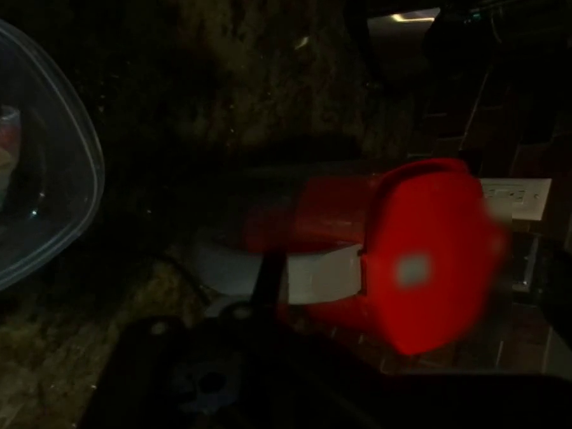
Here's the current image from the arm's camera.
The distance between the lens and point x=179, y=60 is 48.4 cm.
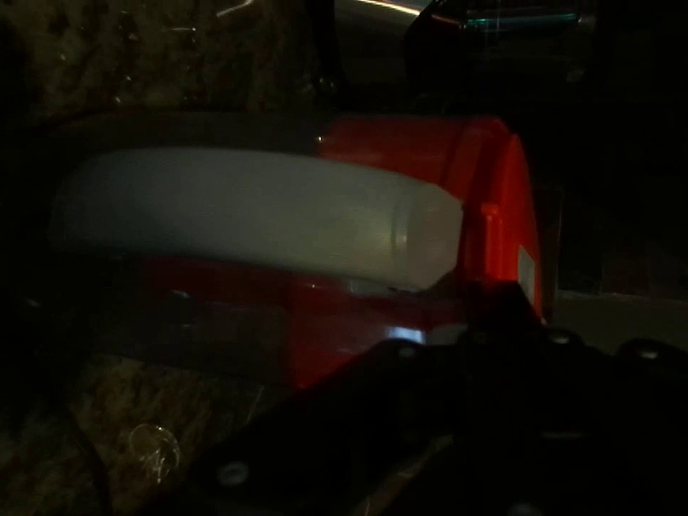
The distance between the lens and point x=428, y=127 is 20.6 cm.
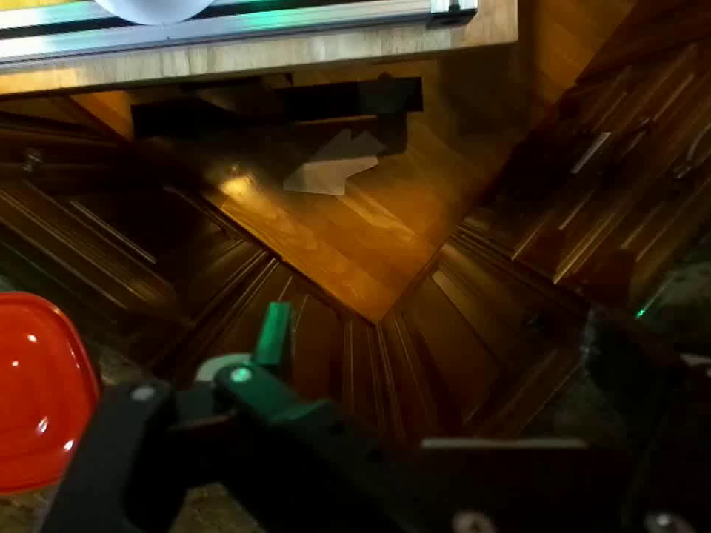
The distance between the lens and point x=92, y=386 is 40.9 cm.
